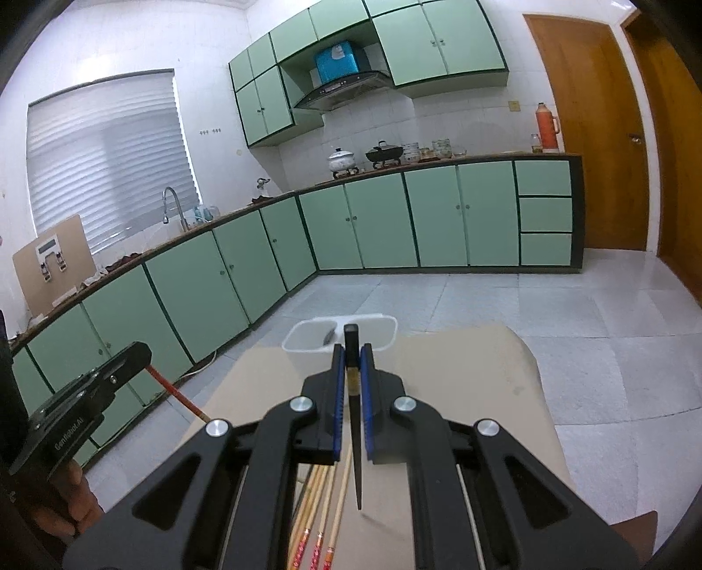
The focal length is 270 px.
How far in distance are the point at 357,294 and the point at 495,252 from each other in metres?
1.002

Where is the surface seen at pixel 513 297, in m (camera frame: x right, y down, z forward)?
(0.929, 0.062, 1.359)

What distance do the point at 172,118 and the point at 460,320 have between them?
2607mm

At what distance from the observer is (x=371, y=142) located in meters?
2.136

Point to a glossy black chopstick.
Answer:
(355, 443)

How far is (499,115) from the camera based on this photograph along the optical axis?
151.8 cm

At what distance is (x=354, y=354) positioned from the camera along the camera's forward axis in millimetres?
116

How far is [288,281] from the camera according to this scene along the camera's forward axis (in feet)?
6.866

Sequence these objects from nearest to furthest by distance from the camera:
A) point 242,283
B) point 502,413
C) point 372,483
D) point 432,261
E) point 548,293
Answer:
point 372,483
point 502,413
point 548,293
point 242,283
point 432,261

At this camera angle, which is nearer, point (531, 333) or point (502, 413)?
point (502, 413)

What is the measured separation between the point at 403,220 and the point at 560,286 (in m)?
1.159

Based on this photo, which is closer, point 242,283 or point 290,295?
point 242,283

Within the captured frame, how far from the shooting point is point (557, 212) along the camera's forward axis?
124.7 centimetres

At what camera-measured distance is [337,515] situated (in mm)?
219

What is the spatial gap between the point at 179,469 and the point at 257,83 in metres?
2.737

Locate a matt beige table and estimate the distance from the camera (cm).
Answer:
(482, 386), 34.2 cm

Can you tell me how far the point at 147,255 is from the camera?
1140 millimetres

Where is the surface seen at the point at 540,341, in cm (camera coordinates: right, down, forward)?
(86.0, 25.0, 99.5)

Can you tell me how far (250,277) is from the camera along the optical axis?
174.2 centimetres
